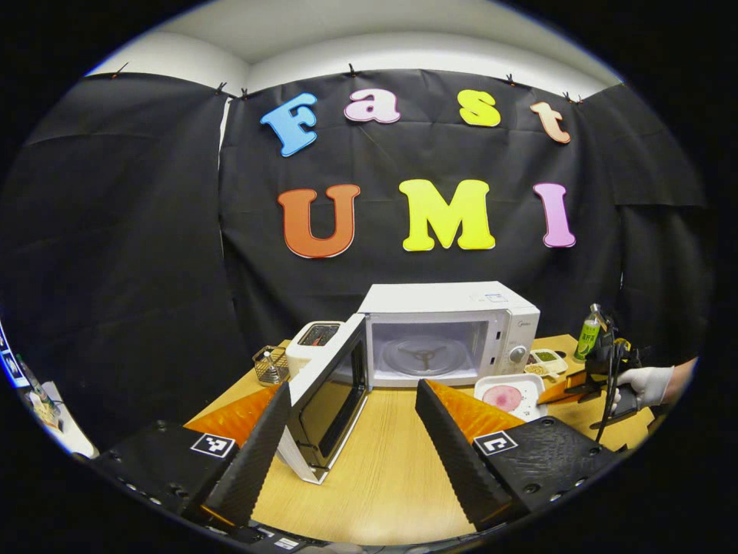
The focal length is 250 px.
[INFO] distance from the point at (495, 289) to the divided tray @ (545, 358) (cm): 31
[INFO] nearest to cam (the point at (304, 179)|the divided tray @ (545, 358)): divided tray @ (545, 358)
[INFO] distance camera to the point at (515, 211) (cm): 76
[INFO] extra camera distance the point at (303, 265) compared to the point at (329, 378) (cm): 52
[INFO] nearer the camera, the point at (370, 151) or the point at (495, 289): point at (495, 289)
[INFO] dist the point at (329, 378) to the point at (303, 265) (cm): 59
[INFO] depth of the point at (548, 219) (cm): 73
